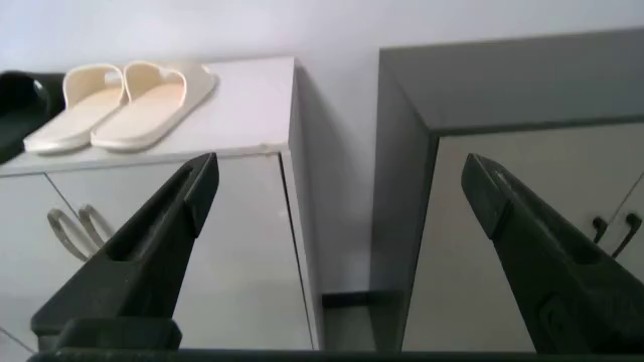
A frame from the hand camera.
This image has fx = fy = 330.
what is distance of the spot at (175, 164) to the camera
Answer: Around 0.422 meters.
